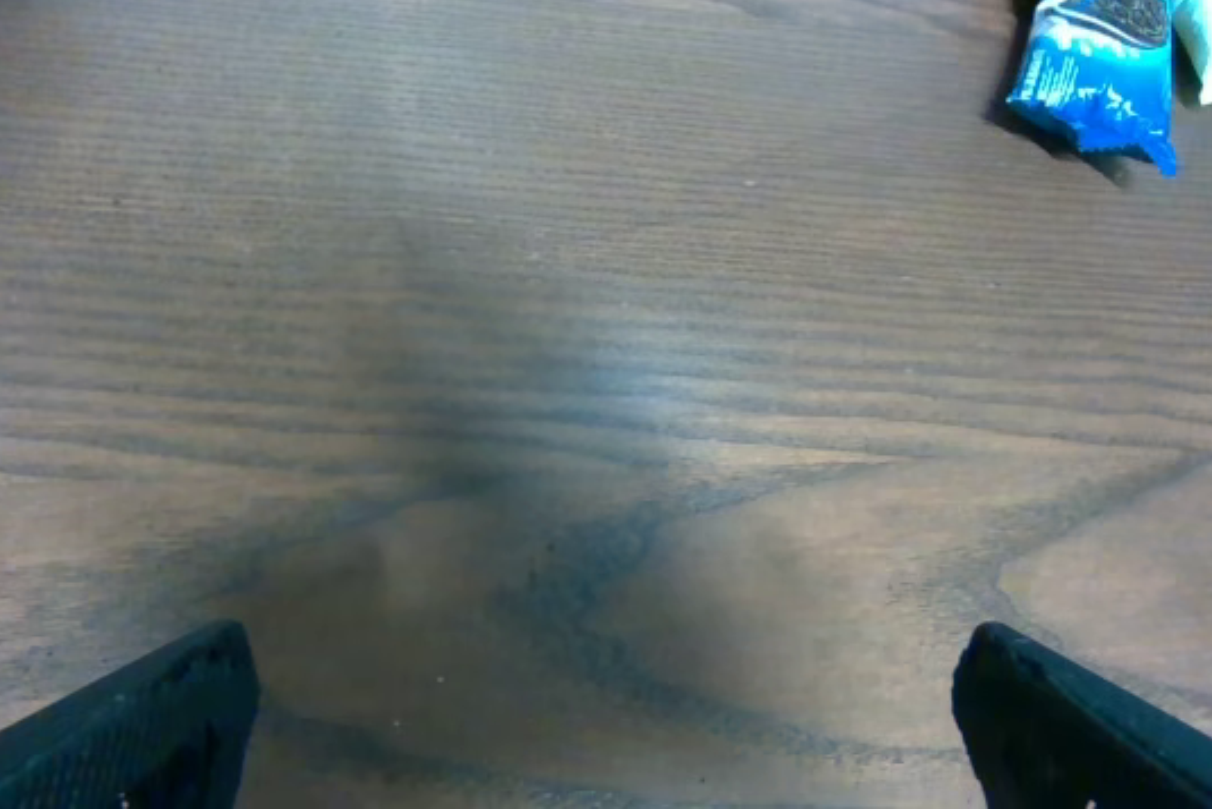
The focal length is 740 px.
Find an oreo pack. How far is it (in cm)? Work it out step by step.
Location: (1097, 75)
Edges: (1016, 84), (1172, 84)
Span in the image = 1172 − 1016 = 156 px
Physical span ≈ 5.6 cm
Depth = focal length × physical span ÷ span in the image = 740 × 5.6 ÷ 156 = 26.6 cm
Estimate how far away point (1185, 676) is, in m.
0.194
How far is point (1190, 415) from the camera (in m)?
0.232
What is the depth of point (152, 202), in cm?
20.3
